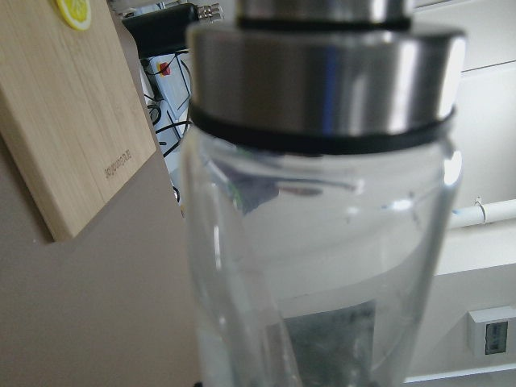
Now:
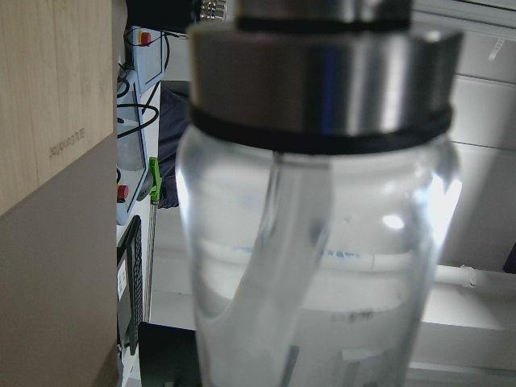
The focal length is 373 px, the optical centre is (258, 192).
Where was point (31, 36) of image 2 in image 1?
[59, 79]
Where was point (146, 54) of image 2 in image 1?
[170, 82]
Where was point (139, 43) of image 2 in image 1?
[159, 71]
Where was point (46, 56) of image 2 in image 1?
[77, 93]
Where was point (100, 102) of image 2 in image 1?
[136, 125]
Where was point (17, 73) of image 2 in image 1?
[57, 111]
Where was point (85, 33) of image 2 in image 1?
[103, 68]
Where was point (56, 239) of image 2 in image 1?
[136, 251]
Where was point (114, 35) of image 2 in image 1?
[130, 65]
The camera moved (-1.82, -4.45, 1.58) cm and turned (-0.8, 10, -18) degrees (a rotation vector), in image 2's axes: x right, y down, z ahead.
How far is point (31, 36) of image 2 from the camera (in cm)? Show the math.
Match in image 1: (59, 79)
Lens distortion: small
Corrected for the turn = (59, 79) rotated by (0.8, -10, 18) degrees = (19, -13)
Shift in y = -13 − 36 = -49 px
Pixels from centre = -13 − 192 = -205 px
Depth = (focal length × move down − pixels from centre × move ahead) / shift = (373 × (-4.45) − (-205) × 1.58) / (-49) = (-1659.85 − (-323.9)) / (-49) = -1335.95 / (-49) = 27.3 cm
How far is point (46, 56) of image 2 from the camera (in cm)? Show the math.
Match in image 1: (77, 93)
Lens distortion: small
Corrected for the turn = (77, 93) rotated by (0.8, -10, 18) degrees = (35, 10)
Shift in y = 10 − 56 = -46 px
Pixels from centre = 10 − 192 = -182 px
Depth = (focal length × move down − pixels from centre × move ahead) / shift = (373 × (-4.45) − (-182) × 1.58) / (-46) = (-1659.85 − (-287.56)) / (-46) = -1372.29 / (-46) = 29.8 cm
